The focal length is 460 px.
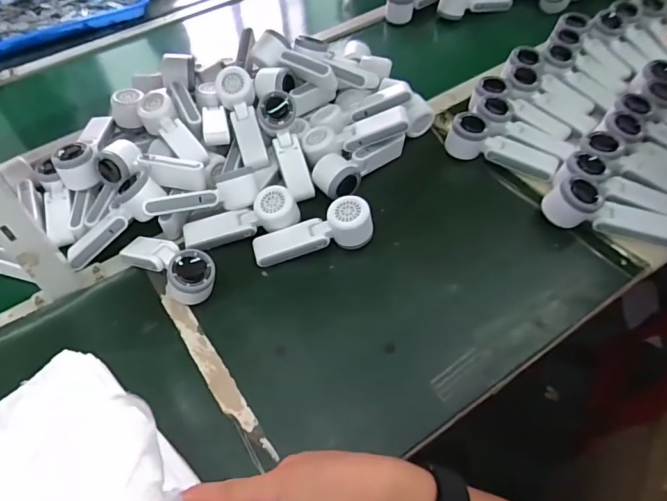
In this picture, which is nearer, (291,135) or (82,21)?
(291,135)

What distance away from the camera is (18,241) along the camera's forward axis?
1.631 ft

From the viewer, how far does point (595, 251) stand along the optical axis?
0.645 meters

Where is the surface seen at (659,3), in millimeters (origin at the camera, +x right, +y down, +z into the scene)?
(606, -461, 919)

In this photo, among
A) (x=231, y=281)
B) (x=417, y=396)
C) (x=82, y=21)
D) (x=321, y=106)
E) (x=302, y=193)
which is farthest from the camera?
(x=82, y=21)

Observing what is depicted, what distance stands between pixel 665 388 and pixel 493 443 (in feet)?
1.185

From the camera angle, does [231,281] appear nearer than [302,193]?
Yes

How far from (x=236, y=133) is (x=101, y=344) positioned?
1.214 ft

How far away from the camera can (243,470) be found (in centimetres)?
46.7

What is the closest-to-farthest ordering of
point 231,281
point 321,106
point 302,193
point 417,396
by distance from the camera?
1. point 417,396
2. point 231,281
3. point 302,193
4. point 321,106

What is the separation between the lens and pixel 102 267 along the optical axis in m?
0.622

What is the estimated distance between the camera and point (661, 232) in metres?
0.647

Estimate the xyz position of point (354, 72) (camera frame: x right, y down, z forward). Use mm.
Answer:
(30, -280, 729)

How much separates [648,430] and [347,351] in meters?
0.433

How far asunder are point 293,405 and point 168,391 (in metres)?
0.152

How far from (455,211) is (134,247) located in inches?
19.35

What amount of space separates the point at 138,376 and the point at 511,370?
439 millimetres

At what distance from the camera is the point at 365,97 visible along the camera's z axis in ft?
2.508

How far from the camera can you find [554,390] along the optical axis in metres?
1.200

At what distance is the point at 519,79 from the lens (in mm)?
789

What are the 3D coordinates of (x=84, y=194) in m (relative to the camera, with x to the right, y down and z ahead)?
(-0.383, -0.087, 0.670)

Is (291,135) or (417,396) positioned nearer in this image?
(417,396)

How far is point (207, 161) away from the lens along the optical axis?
0.683m
